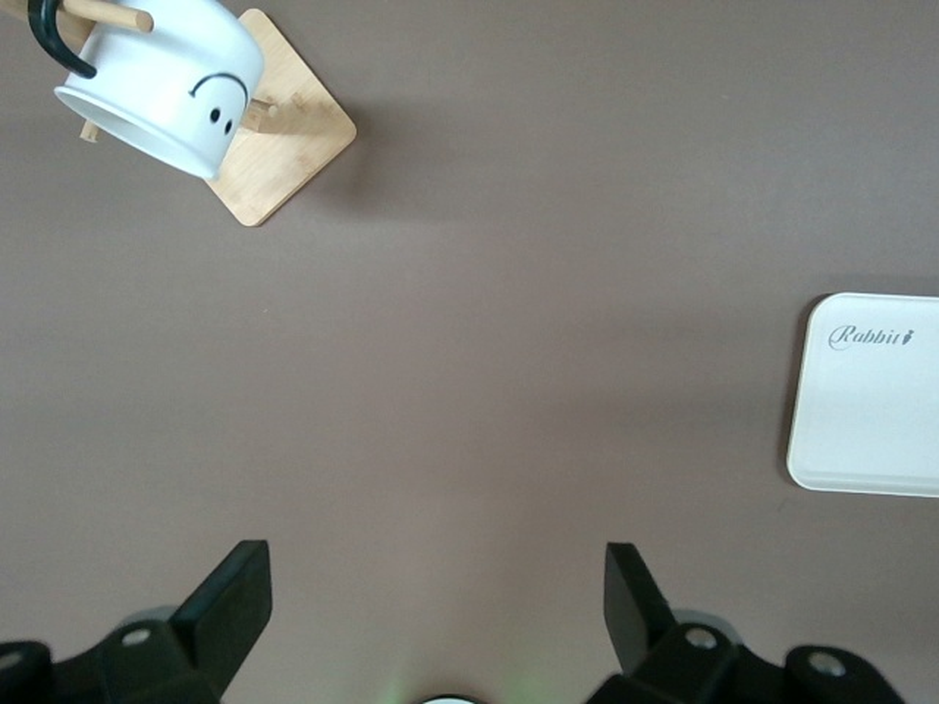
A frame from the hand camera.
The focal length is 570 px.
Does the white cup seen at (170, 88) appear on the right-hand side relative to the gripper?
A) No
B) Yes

A

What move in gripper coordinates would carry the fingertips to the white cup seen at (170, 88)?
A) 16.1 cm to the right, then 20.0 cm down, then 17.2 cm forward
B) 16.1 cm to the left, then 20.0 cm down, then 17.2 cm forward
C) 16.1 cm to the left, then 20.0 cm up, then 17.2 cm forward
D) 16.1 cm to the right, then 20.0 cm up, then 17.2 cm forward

C

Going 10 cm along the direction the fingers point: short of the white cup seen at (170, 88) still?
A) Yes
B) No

A

